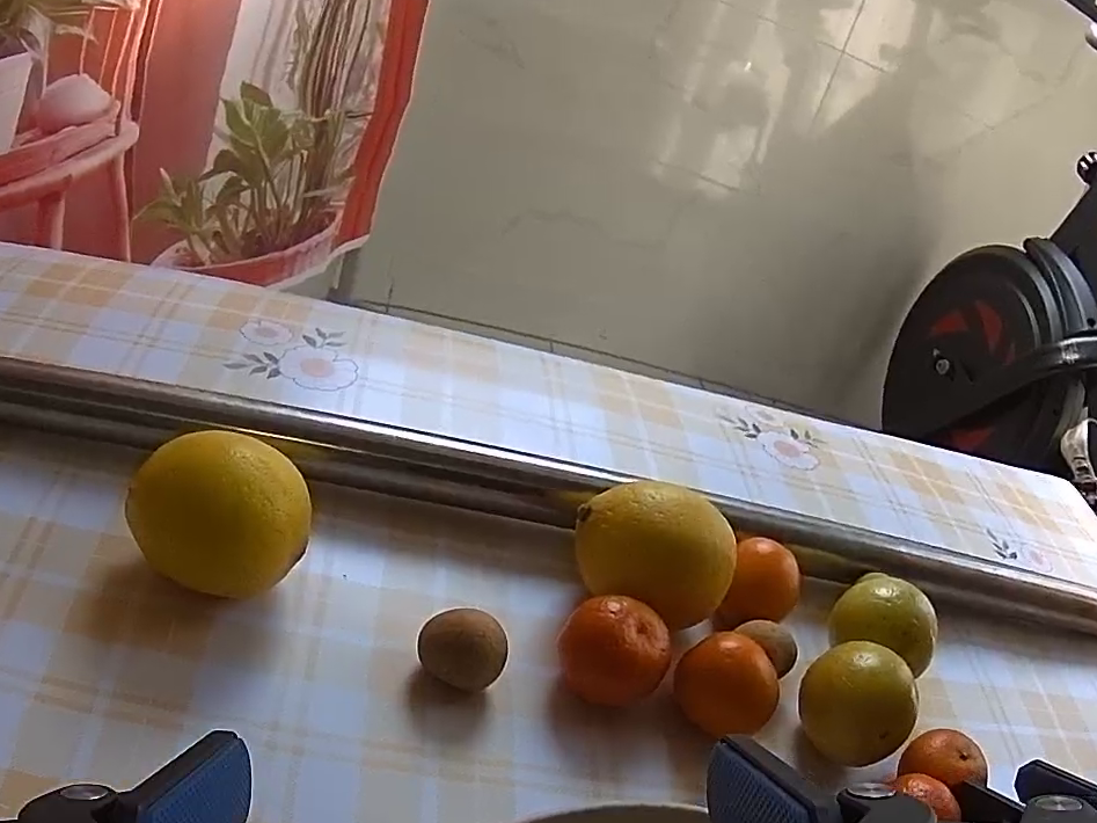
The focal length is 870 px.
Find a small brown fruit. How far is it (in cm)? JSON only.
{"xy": [462, 645], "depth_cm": 27.6}
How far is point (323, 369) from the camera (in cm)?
41.0
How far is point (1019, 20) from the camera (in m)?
1.066
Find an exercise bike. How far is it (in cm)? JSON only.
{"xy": [1009, 356], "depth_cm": 109.2}
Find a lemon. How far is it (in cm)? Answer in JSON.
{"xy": [217, 508], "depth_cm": 25.8}
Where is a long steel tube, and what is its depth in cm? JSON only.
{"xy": [339, 451], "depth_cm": 33.2}
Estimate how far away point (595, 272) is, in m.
1.427
